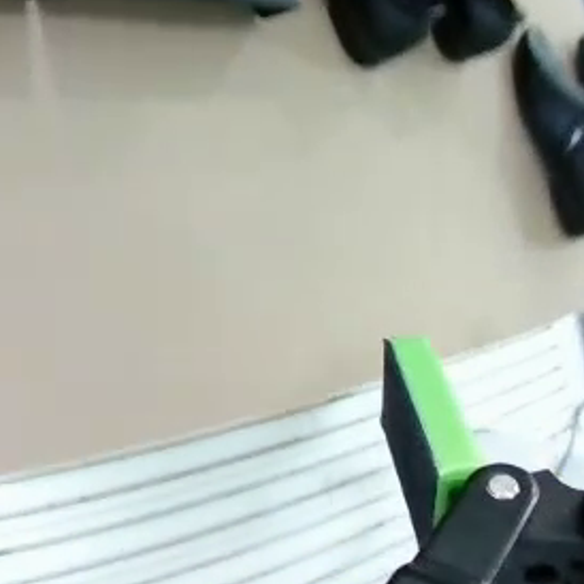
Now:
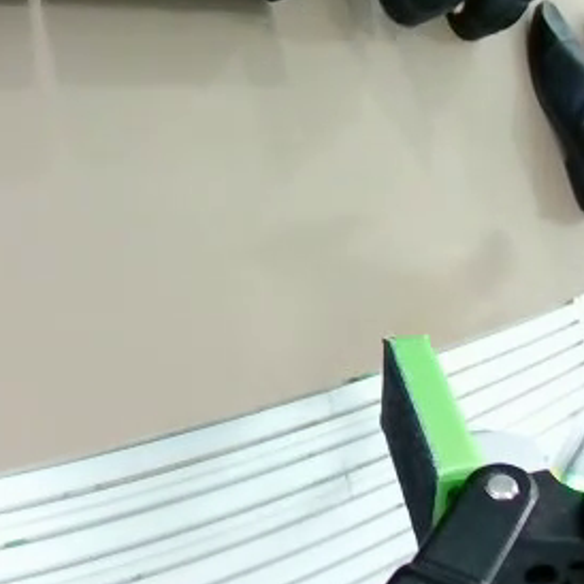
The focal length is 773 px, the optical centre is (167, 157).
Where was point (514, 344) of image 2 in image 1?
[495, 364]
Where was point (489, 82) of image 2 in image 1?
[475, 103]
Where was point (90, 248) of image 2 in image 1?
[82, 258]
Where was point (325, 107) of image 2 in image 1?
[314, 126]
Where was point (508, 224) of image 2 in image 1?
[492, 245]
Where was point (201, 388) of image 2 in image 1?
[189, 400]
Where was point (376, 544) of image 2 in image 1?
[357, 560]
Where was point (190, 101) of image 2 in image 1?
[183, 116]
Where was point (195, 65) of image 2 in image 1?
[188, 80]
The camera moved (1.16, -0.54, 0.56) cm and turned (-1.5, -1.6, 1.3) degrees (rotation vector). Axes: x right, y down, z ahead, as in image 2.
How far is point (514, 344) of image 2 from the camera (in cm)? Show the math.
In image 1: (495, 364)
Lens distortion: too large to triangulate
Depth by eye ≈ 90.6 cm
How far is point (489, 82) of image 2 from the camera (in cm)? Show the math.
In image 1: (475, 103)
Lens distortion: too large to triangulate
Depth by eye ≈ 81.9 cm
